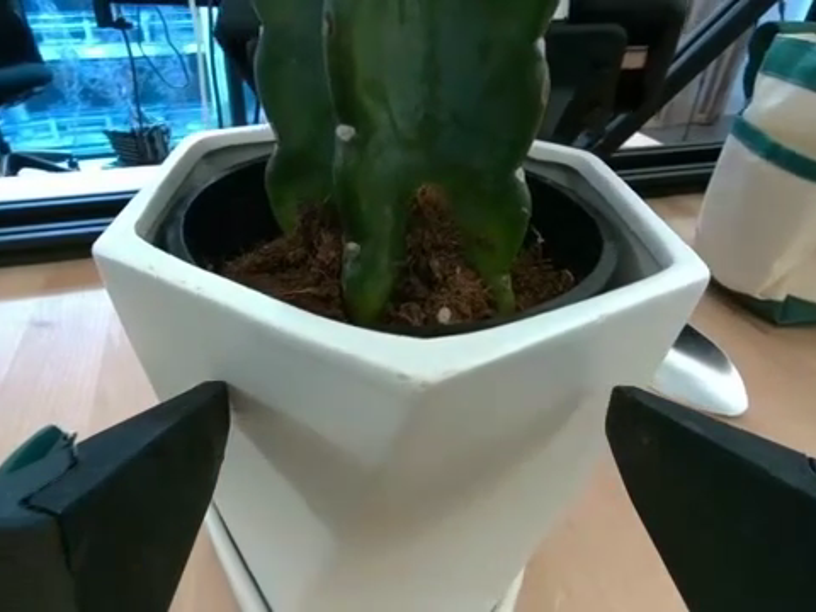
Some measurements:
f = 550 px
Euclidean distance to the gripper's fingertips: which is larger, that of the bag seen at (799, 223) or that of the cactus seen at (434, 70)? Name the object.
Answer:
The bag.
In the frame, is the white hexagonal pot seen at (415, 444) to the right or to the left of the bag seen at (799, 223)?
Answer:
Left.
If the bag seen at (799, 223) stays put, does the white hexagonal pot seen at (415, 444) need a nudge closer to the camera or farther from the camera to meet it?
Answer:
Farther.
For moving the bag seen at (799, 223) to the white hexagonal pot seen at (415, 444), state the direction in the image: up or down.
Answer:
Down.
